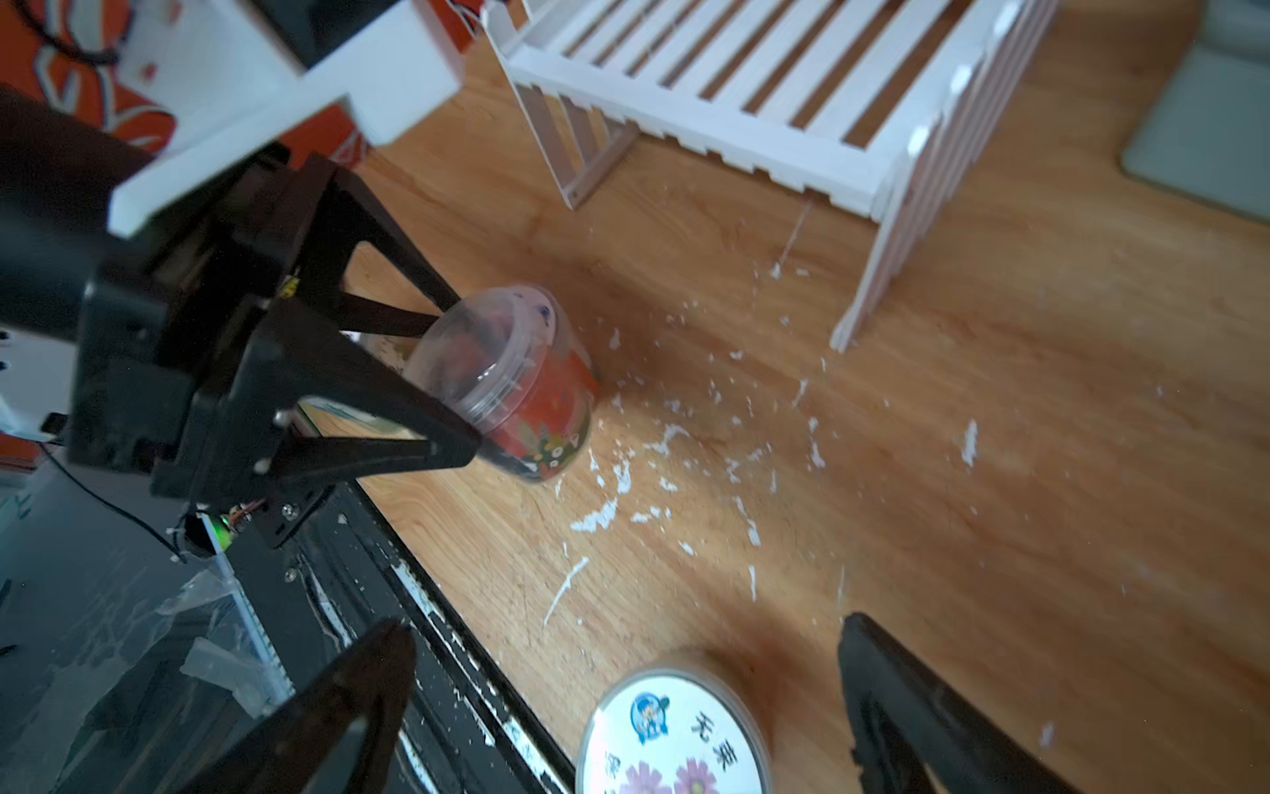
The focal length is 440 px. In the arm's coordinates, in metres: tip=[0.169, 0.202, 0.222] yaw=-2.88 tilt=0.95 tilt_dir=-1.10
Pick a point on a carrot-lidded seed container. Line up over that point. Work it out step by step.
Carrot-lidded seed container: pixel (500, 359)
Where the gripper would land: (713, 630)
Error right in the image ≈ -0.061 m
Error up in the image ≈ 0.091 m
Image right, in the arm's axes = (cos(yaw), sin(yaw)) = (cos(-2.88), sin(-2.88)) = (-0.966, -0.259)
Image up, in the arm's axes = (-sin(yaw), cos(yaw)) = (0.259, -0.966)
Move = error right · image right + error up · image up = -0.061 · (-0.966, -0.259) + 0.091 · (0.259, -0.966) = (0.082, -0.072) m
Target = tip + move = (0.169, 0.202) + (0.082, -0.072) = (0.251, 0.130) m
Length of the move = √(0.082² + (-0.072)²) = 0.109 m
Lined up before moving (within 0.02 m)? 0.109 ≥ 0.02, so no
